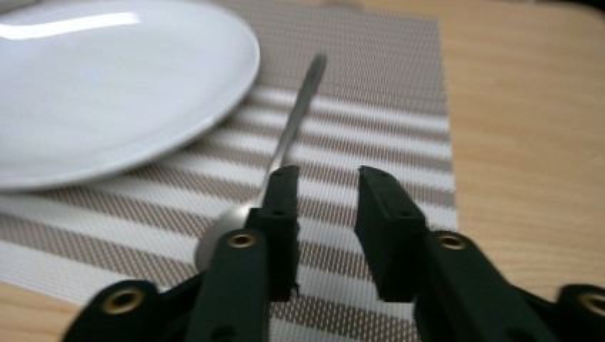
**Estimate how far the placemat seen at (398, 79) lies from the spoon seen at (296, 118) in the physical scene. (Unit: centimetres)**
Around 8.8 cm, point to point.

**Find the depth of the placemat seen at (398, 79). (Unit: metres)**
Close to 0.223 m.

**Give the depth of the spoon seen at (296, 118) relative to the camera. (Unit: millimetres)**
Maybe 189 mm.

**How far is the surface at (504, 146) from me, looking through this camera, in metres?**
0.182 m, roughly.

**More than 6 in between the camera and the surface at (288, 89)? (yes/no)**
yes

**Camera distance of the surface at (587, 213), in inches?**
6.0 in, roughly.

